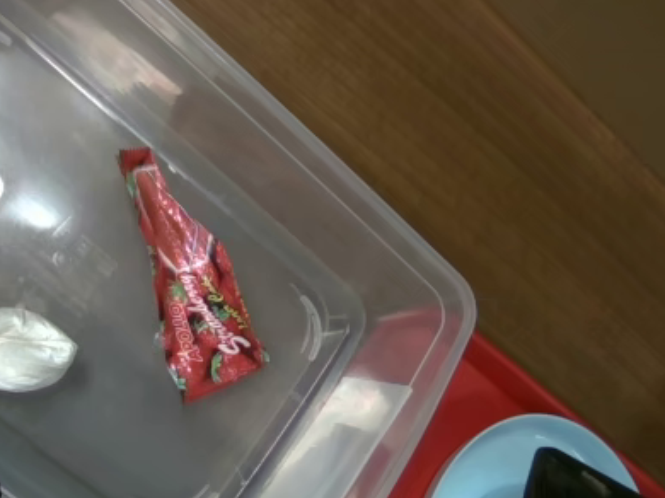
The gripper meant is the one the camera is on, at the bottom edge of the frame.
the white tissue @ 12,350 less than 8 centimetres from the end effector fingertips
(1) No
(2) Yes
(1)

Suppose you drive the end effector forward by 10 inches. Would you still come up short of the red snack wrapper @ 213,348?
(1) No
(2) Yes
(1)

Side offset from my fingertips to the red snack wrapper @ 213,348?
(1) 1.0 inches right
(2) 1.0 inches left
(2)

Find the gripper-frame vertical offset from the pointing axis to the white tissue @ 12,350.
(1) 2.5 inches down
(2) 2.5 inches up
(1)

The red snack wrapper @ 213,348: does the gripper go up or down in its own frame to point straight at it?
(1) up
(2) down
(2)

